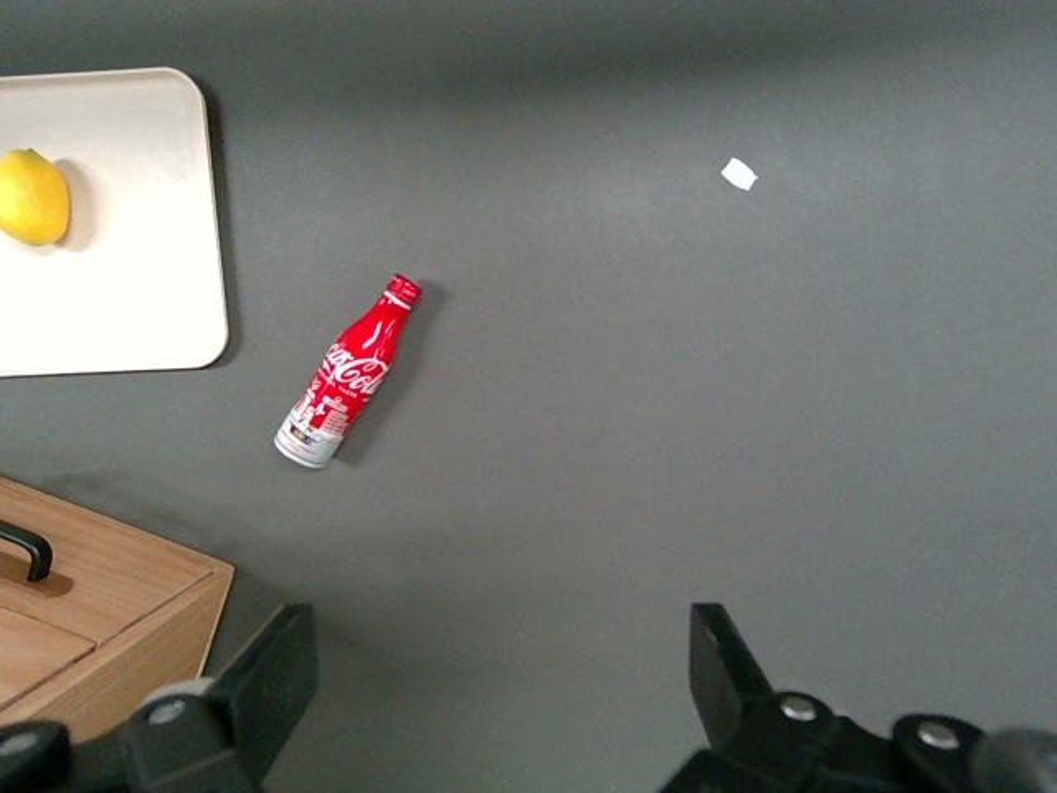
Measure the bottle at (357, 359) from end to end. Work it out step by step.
Actual span ≈ 19.0 cm
Endpoints: (292, 460), (410, 280)
Span in the image = √((410 − 292)² + (460 − 280)²) = 215 px
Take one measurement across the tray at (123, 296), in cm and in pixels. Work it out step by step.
Actual span ≈ 27.2 cm
Endpoints: (102, 72), (114, 370)
Span in the image = √((114 − 102)² + (370 − 72)²) = 298 px
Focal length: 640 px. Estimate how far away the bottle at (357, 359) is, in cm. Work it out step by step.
Depth = focal length × actual span / span in the image = 640 × 19.0 / 215 = 56.6 cm
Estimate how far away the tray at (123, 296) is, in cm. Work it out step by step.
Depth = focal length × actual span / span in the image = 640 × 27.2 / 298 = 58.4 cm
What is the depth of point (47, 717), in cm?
39.1
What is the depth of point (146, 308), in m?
0.59
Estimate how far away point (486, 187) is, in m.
0.57
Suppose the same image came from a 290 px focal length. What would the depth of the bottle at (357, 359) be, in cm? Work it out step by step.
Depth = focal length × actual span / span in the image = 290 × 19.0 / 215 = 25.6 cm
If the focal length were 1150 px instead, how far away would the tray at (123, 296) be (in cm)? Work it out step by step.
Depth = focal length × actual span / span in the image = 1150 × 27.2 / 298 = 105.0 cm
